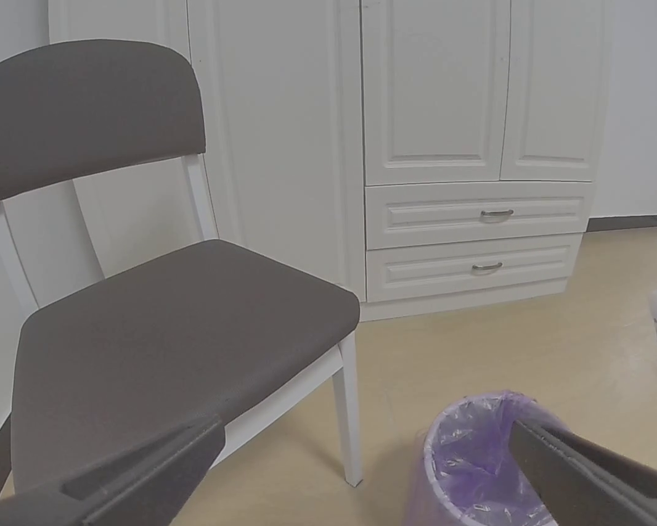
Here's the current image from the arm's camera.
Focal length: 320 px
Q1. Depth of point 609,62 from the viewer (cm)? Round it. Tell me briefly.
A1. Point 609,62 sits about 66 cm away.

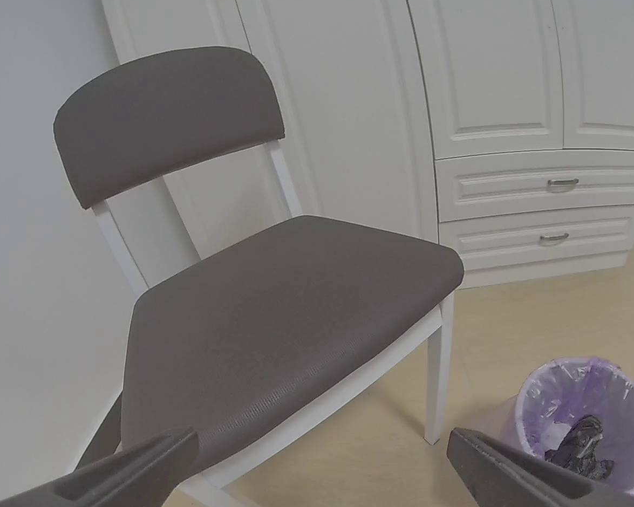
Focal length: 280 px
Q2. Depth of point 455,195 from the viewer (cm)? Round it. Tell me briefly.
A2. Point 455,195 sits about 75 cm away.

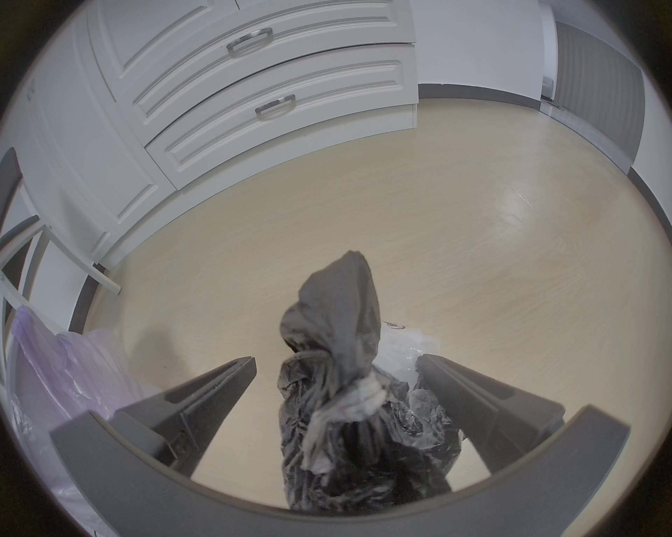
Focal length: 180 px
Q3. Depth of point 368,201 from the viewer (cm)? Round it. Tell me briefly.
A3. Point 368,201 sits about 30 cm away.

